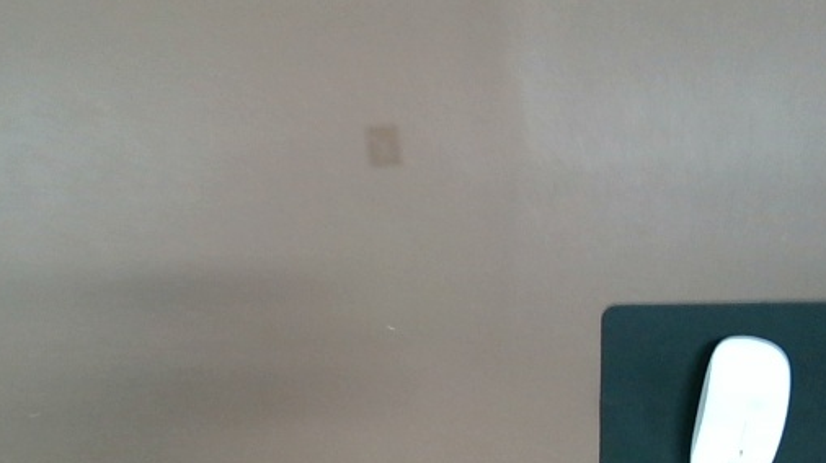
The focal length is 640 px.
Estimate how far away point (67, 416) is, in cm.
49.9
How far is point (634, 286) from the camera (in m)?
0.464
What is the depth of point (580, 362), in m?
0.473
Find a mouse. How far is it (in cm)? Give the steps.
Pixel: (745, 398)
Edges: (699, 403), (785, 421)
Span in pixels = sqrt((785 - 699)^2 + (421 - 403)^2) = 88 px
Actual span ≈ 6.1 cm
Distance = focal length * actual span / span in pixels = 640 * 6.1 / 88 = 44.4 cm
